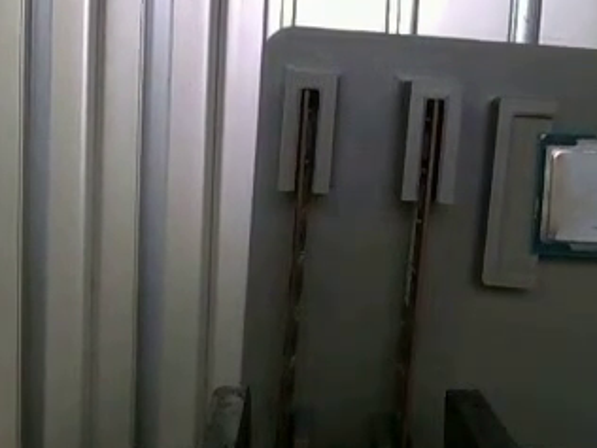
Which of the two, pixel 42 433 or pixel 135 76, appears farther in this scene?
pixel 42 433

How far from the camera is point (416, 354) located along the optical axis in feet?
0.800

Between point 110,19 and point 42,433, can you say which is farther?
point 42,433

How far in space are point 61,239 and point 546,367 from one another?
16.4cm

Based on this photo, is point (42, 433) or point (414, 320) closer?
point (414, 320)

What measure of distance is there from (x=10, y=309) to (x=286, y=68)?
122 mm

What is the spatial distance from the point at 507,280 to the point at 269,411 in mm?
87

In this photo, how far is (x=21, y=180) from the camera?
0.799 ft

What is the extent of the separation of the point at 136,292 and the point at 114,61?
76 mm

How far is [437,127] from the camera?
212mm

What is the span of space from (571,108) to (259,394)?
13.4 centimetres

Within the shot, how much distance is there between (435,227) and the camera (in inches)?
9.28

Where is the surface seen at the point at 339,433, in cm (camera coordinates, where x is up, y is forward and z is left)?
(-6.9, 24.9, -1.3)

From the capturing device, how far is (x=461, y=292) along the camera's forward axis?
240 millimetres

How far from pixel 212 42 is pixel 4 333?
0.392 feet

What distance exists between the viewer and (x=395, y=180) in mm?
234

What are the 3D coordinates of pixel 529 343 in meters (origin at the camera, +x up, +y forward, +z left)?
(-0.038, 0.242, -0.074)

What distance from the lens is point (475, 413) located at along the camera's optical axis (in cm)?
13.8

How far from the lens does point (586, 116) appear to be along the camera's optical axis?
22.8 centimetres

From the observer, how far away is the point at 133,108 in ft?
0.783

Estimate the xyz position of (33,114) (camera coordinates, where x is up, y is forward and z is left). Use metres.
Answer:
(0.036, 0.241, 0.087)
